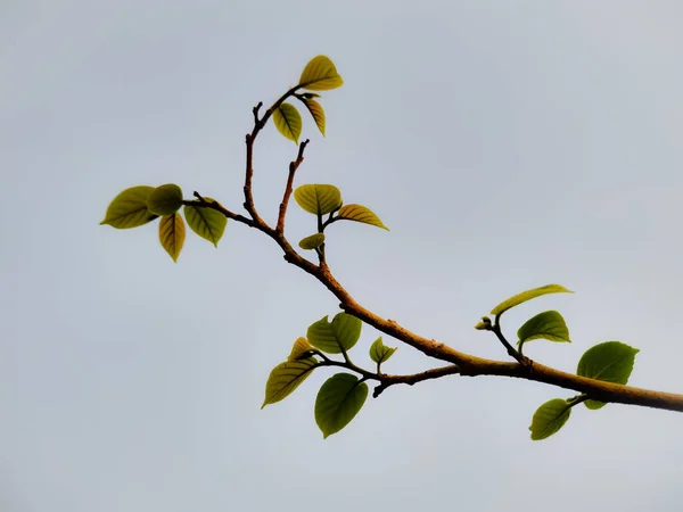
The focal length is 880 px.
<question>how long is the thing, the green leaf at 528,297
Give it in cm.</question>
<answer>~6.8cm</answer>
<question>Determine whether the heart-shaped leaf at 607,365 is wider than 7cm.</question>
<answer>nope</answer>
<question>What gripper opening do I need for the thin twig at 290,184 (cm)?</question>
<answer>~0.6cm</answer>
<question>How long is the thin twig at 290,184, as best you can tell (cm)?</question>
<answer>~8.8cm</answer>
<question>Any idea how far the thin twig at 290,184 is from the green leaf at 528,297 (cm)?</question>
<answer>~23.6cm</answer>
<question>Give me the depth of the heart-shaped leaf at 607,365. Give it in cm.</question>
<answer>~75.9cm</answer>
<question>What's the camera depth reading for the thin twig at 290,184 (cm)?</question>
<answer>~79.1cm</answer>
